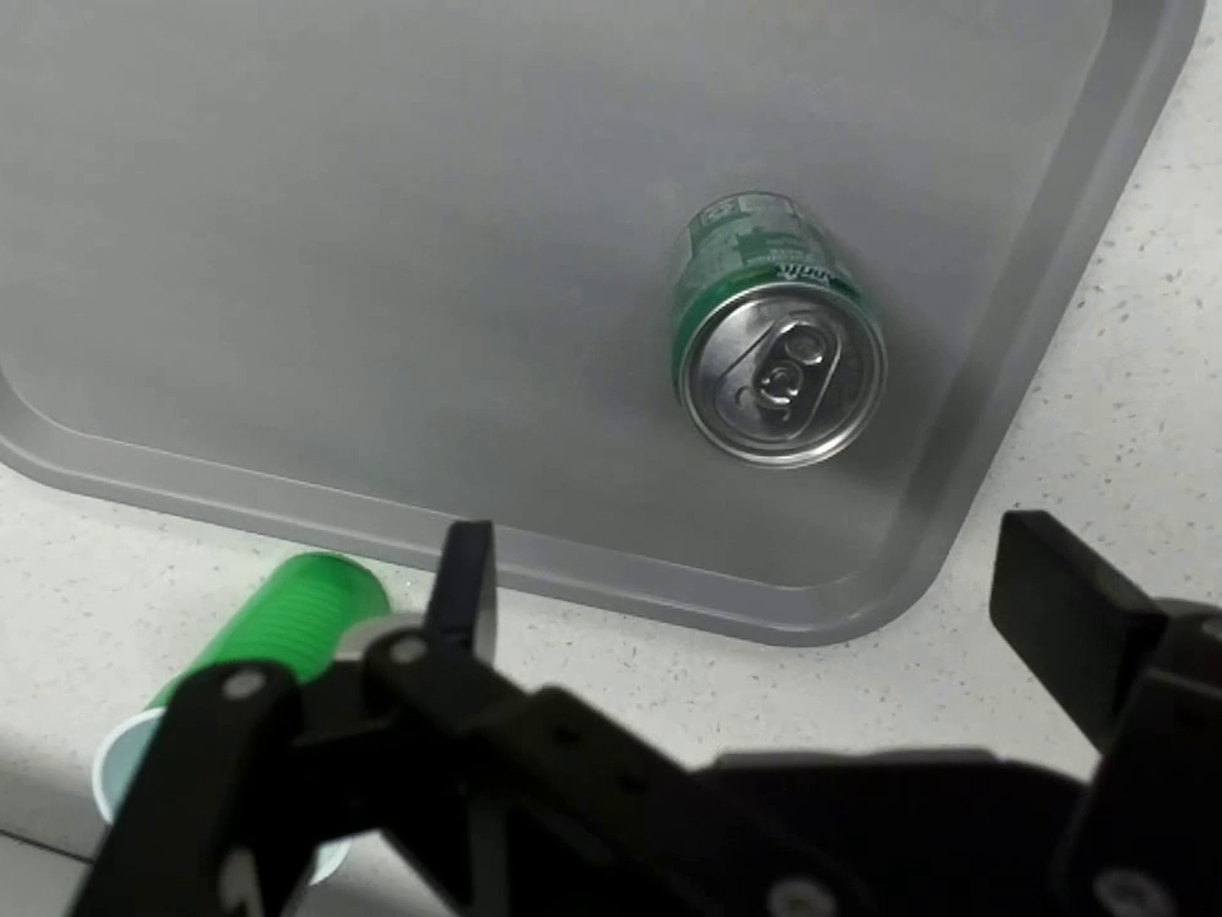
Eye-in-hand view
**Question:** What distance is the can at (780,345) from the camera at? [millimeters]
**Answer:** 238 millimeters.

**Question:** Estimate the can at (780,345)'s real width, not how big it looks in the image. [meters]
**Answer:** 0.05 meters.

